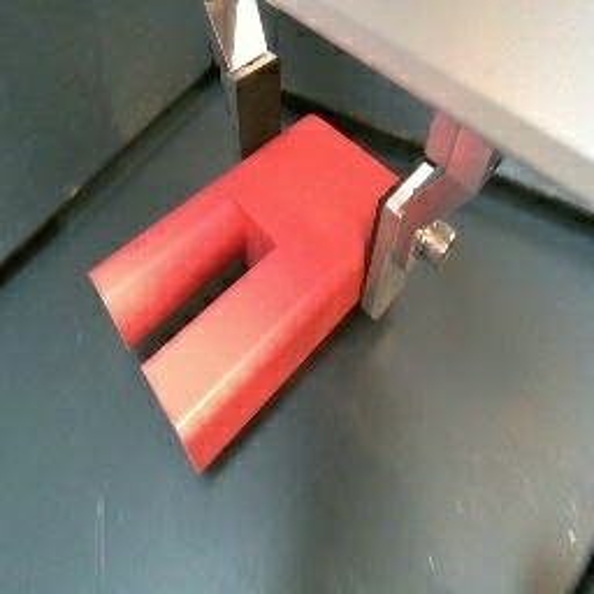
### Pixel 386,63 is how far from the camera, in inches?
I'd say 3 in.

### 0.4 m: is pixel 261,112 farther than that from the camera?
nope

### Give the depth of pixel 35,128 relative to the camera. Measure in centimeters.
Depth: 16 cm.

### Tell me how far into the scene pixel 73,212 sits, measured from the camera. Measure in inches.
Looks like 7 in.

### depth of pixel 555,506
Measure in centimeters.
About 11 cm from the camera.

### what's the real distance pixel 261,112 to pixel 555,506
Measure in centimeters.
Best guess: 15 cm.

